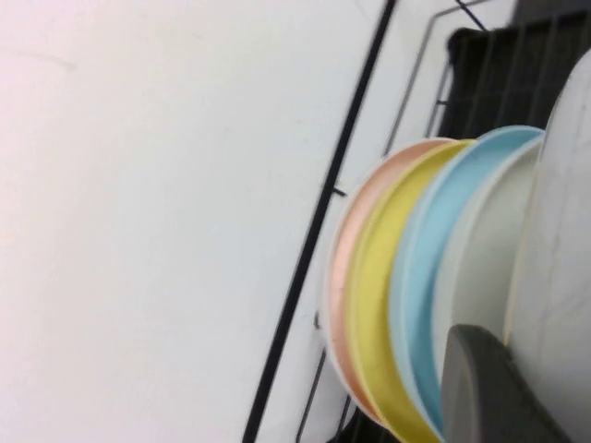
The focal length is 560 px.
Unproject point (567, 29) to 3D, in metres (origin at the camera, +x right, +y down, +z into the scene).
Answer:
(0.239, -0.174, 0.487)

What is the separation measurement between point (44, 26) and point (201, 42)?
0.108 meters

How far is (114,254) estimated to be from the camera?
39.1cm

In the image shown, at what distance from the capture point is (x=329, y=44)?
483 millimetres

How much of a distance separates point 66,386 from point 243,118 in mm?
232

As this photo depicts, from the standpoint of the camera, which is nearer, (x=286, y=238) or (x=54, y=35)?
(x=54, y=35)

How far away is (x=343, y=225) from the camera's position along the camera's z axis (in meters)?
0.326

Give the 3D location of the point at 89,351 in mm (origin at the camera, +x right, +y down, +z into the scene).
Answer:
(-140, 84, 386)

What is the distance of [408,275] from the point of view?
27.4cm

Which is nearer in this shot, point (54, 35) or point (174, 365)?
point (54, 35)

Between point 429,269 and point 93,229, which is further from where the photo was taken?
point 93,229

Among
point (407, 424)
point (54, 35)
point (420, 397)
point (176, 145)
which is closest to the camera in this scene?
point (420, 397)

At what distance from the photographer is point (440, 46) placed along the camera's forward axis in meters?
0.555

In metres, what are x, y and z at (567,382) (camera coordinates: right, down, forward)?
(0.047, 0.026, 0.096)

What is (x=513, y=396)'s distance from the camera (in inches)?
3.30

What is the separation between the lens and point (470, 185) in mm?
288

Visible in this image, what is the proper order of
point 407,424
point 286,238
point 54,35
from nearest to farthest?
point 407,424, point 54,35, point 286,238

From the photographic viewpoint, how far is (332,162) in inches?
19.32

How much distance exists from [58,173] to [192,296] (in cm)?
13.1

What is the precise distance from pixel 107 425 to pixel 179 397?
0.055m

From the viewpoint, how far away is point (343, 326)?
0.308 meters

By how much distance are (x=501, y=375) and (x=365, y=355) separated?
215 mm

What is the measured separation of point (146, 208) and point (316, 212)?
0.150 meters
